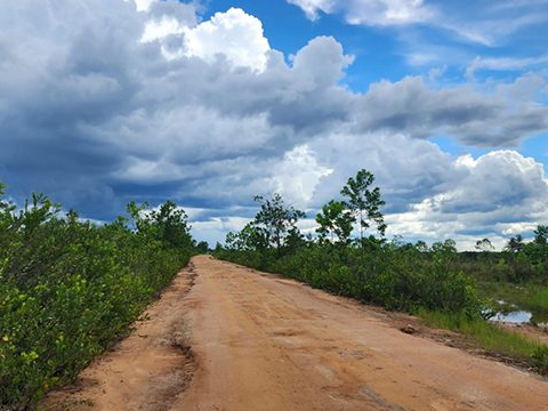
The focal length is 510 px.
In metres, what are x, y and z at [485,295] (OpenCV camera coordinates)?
(9.21, 3.92, 22.46)

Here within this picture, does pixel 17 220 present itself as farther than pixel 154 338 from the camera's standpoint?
No

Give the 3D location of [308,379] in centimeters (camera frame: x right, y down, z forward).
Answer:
(36, 183, 531)

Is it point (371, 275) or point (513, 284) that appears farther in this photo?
point (513, 284)

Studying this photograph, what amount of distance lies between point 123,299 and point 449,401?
189 inches

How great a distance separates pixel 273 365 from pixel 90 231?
4.62 metres

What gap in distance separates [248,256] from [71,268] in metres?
37.6

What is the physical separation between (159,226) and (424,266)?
2000 centimetres

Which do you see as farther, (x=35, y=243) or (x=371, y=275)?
(x=371, y=275)

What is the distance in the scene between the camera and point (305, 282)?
22.7 meters

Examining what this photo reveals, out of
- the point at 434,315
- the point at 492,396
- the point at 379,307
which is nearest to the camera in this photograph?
the point at 492,396

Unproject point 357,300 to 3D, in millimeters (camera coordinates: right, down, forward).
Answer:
(2453, 2807, 14986)

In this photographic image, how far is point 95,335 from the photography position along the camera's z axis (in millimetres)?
6517

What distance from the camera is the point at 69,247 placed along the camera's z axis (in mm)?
6949

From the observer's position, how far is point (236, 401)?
461cm

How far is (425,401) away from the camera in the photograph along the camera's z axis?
4.68 meters

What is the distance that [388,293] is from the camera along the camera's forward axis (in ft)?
45.0

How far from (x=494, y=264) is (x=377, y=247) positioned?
643 inches

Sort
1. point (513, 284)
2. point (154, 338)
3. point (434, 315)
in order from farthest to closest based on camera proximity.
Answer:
point (513, 284) → point (434, 315) → point (154, 338)

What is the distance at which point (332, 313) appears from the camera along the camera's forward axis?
11200 millimetres

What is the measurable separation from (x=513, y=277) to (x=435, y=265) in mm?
18752

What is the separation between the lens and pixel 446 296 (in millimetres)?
12656

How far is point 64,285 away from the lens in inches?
220
